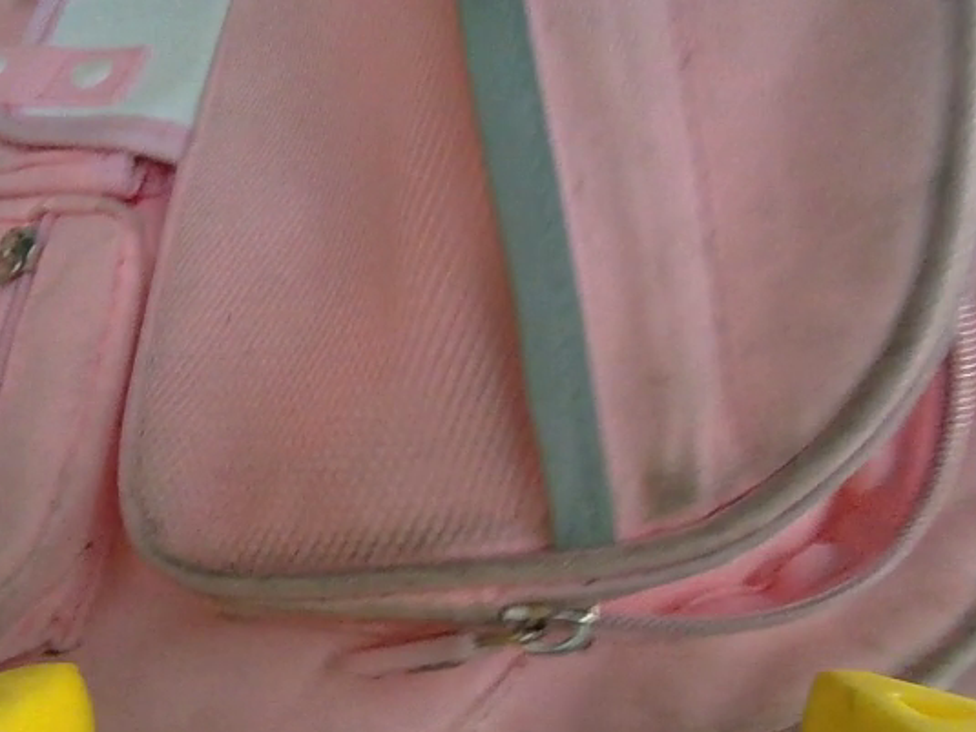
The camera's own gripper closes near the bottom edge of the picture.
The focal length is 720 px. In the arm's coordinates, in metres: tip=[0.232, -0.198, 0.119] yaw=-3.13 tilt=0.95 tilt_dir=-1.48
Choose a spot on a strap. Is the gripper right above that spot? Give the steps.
Strap: at (577, 506)
Where the gripper would land: (456, 720)
Offset right in the image ≈ 0.019 m
Offset up in the image ≈ 0.031 m
Image right, in the arm's axes = (cos(yaw), sin(yaw)) = (cos(-3.13), sin(-3.13)) = (-1.000, -0.012)
Image up, in the arm's axes = (-sin(yaw), cos(yaw)) = (0.012, -1.000)
Move = offset right × image right + offset up × image up = 0.019 × (-1.000, -0.012) + 0.031 × (0.012, -1.000) = (-0.019, -0.031) m
Goal = tip + move = (0.232, -0.198) + (-0.019, -0.031) = (0.213, -0.229) m
Distance to move = √((-0.019)² + (-0.031)²) = 0.036 m
Lined up (within 0.02 m)? 0.036 ≥ 0.02, so no
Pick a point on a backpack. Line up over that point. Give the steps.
Backpack: at (613, 484)
Where the gripper would land: (456, 720)
Offset right in the image ≈ 0.025 m
Offset up in the image ≈ 0.034 m
Image right, in the arm's axes = (cos(yaw), sin(yaw)) = (cos(-3.13), sin(-3.13)) = (-1.000, -0.012)
Image up, in the arm's axes = (-sin(yaw), cos(yaw)) = (0.012, -1.000)
Move = offset right × image right + offset up × image up = 0.025 × (-1.000, -0.012) + 0.034 × (0.012, -1.000) = (-0.025, -0.034) m
Goal = tip + move = (0.232, -0.198) + (-0.025, -0.034) = (0.207, -0.232) m
Distance to move = √((-0.025)² + (-0.034)²) = 0.042 m
Lined up before the move (within 0.02 m)? 0.042 ≥ 0.02, so no
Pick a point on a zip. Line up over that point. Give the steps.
Zip: at (6, 272)
Where the gripper would land: (456, 720)
Offset right in the image ≈ -0.105 m
Offset up in the image ≈ 0.099 m
Image right, in the arm's axes = (cos(yaw), sin(yaw)) = (cos(-3.13), sin(-3.13)) = (-1.000, -0.012)
Image up, in the arm's axes = (-sin(yaw), cos(yaw)) = (0.012, -1.000)
Move = offset right × image right + offset up × image up = -0.105 × (-1.000, -0.012) + 0.099 × (0.012, -1.000) = (0.106, -0.098) m
Goal = tip + move = (0.232, -0.198) + (0.106, -0.098) = (0.338, -0.296) m
Distance to move = √(0.106² + (-0.098)²) = 0.144 m
Lined up before the move (within 0.02 m)? 0.144 ≥ 0.02, so no
